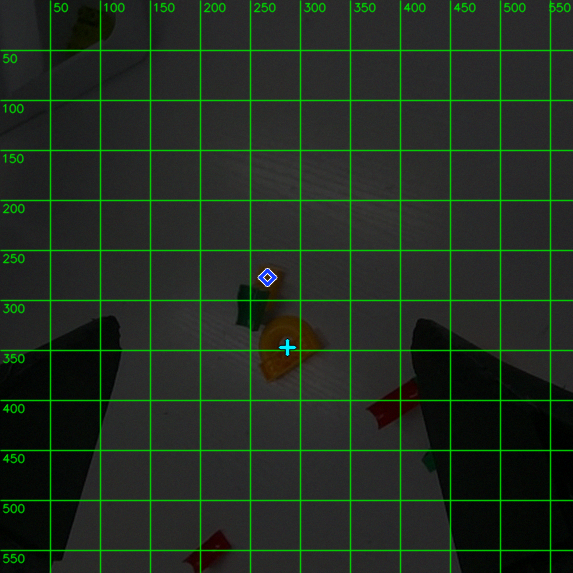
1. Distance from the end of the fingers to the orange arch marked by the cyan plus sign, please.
226 millimetres
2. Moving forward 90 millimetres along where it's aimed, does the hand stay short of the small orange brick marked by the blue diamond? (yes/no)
yes
